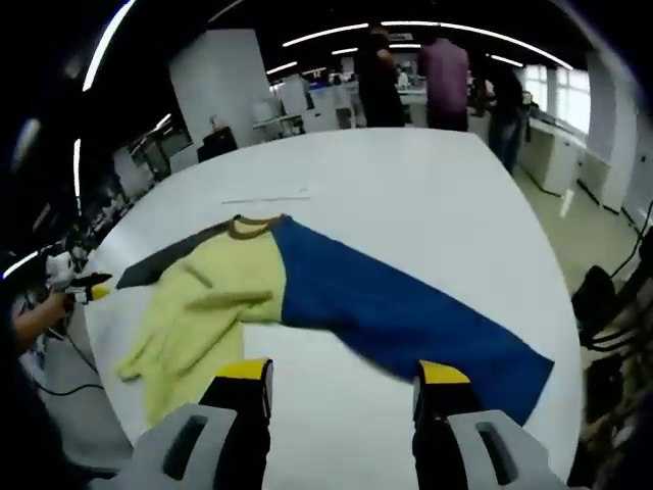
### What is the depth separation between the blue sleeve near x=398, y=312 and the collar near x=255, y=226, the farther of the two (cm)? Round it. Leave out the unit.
17

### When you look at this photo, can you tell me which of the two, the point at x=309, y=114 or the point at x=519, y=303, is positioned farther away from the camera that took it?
point at x=309, y=114

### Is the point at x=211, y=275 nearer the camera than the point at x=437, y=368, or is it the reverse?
point at x=437, y=368

